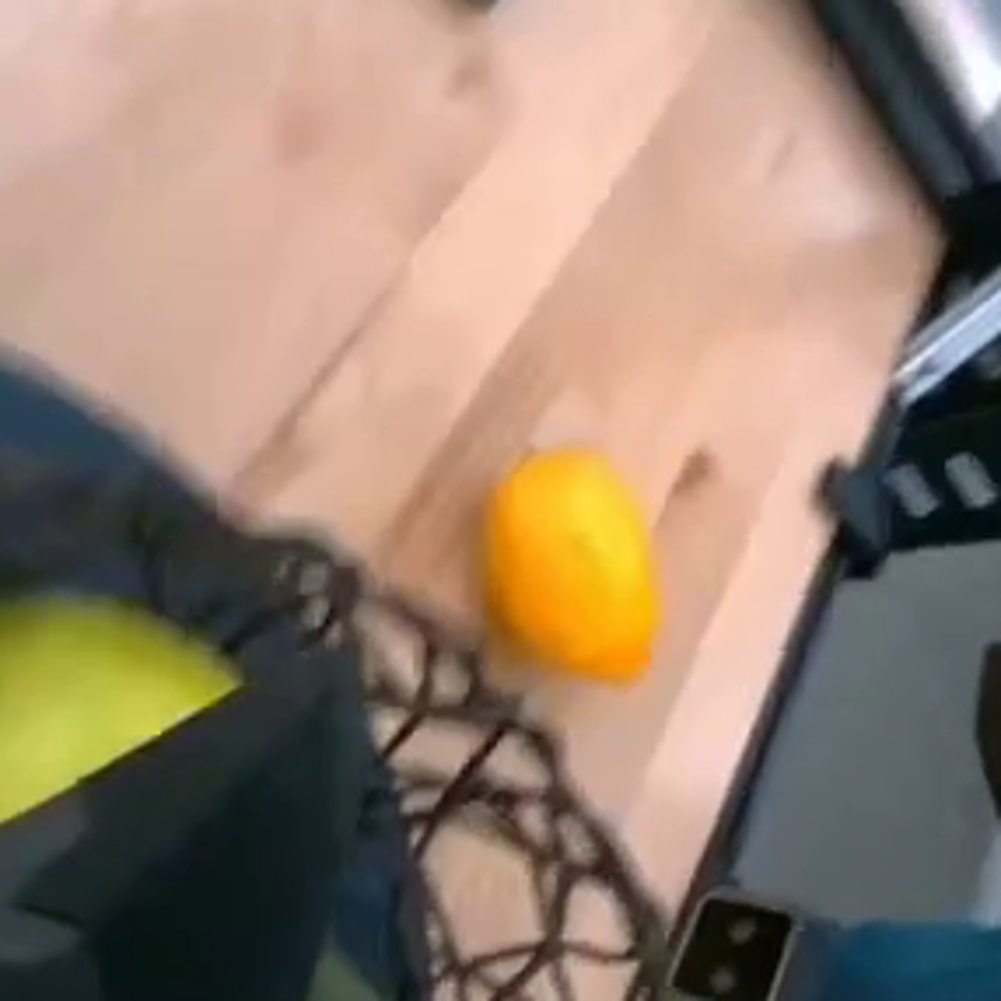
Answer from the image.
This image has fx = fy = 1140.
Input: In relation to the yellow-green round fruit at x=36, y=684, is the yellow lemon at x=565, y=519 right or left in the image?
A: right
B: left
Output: A
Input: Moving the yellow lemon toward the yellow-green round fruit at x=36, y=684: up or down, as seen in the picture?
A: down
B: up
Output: A
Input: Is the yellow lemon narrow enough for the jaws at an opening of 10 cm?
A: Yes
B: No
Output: A
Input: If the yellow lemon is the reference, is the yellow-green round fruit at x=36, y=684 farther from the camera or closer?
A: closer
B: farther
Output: A
